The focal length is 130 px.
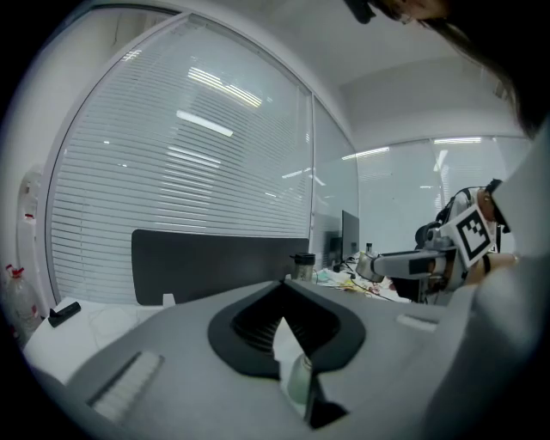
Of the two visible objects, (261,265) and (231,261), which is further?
(261,265)

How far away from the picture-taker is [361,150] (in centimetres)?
162.2

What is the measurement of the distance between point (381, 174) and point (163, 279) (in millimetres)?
2255

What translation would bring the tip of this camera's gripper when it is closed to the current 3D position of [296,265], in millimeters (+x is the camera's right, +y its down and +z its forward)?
(81, 145, 420)

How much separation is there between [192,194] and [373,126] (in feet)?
7.211

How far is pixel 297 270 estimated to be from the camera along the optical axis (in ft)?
1.725

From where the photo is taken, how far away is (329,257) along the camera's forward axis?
3.301 ft

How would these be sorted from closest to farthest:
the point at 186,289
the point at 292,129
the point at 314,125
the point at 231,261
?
the point at 186,289 < the point at 231,261 < the point at 292,129 < the point at 314,125

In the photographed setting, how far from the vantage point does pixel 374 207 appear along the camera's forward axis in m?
1.488

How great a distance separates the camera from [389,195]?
135.1 cm

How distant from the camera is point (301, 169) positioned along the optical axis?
2.523 feet

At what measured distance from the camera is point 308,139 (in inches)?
32.77

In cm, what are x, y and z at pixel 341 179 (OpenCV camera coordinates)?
(66.5, -40.2, 120.3)

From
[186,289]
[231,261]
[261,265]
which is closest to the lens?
[186,289]

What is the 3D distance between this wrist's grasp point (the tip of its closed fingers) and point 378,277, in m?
0.151

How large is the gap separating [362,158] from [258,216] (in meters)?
1.961

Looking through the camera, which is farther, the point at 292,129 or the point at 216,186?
the point at 292,129

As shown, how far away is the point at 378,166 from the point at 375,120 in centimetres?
63.9

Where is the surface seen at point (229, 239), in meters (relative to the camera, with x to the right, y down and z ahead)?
(-0.161, 0.072, 0.433)

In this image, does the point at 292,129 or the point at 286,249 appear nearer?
the point at 286,249

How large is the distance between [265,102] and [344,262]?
129.7cm

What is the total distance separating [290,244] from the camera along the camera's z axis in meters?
0.646

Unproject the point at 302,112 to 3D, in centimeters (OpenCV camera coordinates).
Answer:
(19.6, -80.7, 80.5)

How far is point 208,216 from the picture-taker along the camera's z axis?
42.2 centimetres

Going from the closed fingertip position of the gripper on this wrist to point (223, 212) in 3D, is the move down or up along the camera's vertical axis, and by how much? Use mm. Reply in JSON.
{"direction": "up", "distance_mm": 76}

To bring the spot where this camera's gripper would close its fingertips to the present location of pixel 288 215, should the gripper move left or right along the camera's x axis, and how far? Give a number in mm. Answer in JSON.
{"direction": "right", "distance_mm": 58}

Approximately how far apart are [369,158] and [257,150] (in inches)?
73.12
